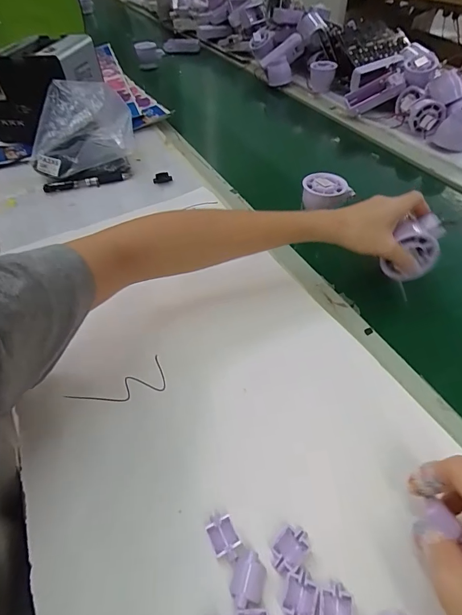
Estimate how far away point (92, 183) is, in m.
0.58
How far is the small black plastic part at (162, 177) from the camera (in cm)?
58.3
